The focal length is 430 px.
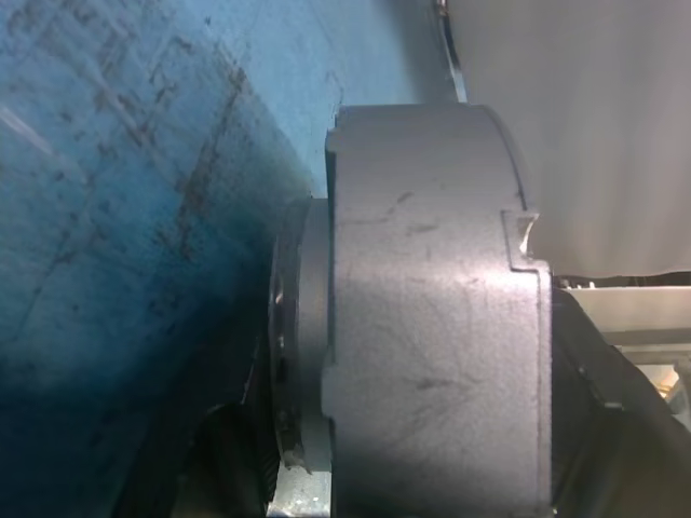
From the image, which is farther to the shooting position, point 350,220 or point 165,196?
point 165,196

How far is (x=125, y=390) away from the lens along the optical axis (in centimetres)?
6.8

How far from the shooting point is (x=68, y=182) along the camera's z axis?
6.5 cm

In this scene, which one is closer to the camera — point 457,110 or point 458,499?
point 458,499

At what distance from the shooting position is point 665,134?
54.8 centimetres

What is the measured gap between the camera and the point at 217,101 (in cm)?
10.1

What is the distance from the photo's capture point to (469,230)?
0.198 feet

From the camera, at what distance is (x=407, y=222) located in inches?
2.37

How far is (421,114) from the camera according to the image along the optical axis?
7.5 centimetres

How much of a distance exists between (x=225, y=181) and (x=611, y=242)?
33.51 inches

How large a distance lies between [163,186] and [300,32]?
0.318 ft

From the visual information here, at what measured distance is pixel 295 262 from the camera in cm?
8.4

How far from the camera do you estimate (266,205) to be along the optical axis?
0.113 m

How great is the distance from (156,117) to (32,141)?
2.6 centimetres

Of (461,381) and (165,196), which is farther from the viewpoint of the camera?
(165,196)

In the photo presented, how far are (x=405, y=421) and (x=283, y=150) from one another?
0.092 metres

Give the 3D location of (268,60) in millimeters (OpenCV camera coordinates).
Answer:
(-24, -59, 127)

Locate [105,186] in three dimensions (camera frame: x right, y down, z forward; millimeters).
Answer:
(-41, -12, 71)

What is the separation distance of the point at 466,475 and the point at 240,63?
0.109 meters

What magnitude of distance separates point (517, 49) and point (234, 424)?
55.9 centimetres

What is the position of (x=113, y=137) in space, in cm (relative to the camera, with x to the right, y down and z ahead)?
(-4.1, -2.1, 7.3)
